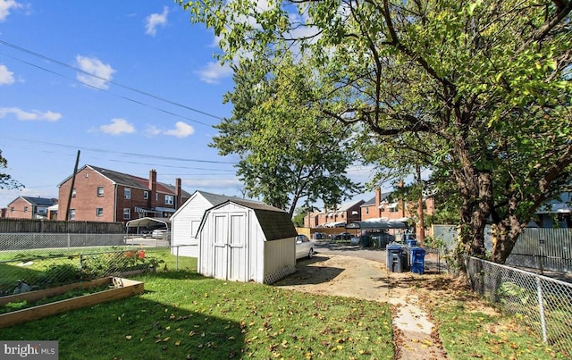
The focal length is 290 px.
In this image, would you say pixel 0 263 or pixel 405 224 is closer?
pixel 0 263

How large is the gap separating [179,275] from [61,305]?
5059 mm

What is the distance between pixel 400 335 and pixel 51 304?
290 inches

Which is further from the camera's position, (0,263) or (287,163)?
(287,163)

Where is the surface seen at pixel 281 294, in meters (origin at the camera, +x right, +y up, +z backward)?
(-0.12, -3.50, -8.84)

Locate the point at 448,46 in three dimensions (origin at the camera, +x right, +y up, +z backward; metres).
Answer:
(3.70, 3.04, -6.58)

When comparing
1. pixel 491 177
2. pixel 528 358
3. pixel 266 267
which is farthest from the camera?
pixel 266 267

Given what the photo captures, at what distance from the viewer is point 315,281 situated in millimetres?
11070

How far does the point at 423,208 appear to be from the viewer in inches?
858

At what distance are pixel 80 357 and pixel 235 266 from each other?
6532mm

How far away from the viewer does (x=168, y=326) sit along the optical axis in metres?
5.86

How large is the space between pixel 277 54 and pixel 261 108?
249 cm

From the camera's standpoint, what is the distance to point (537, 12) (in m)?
6.39

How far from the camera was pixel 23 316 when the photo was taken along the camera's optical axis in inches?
228

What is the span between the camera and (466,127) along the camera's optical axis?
25.9 ft

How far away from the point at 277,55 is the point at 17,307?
26.1 ft

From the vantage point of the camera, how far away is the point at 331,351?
480cm

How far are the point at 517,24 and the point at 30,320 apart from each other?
1296cm

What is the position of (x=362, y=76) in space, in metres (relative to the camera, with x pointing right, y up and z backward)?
(1.93, 2.61, -7.28)

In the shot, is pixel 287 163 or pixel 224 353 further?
pixel 287 163

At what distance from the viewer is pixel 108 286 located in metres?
8.49

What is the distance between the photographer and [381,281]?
434 inches

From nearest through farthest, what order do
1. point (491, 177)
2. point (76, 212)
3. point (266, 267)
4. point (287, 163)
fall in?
1. point (491, 177)
2. point (266, 267)
3. point (287, 163)
4. point (76, 212)
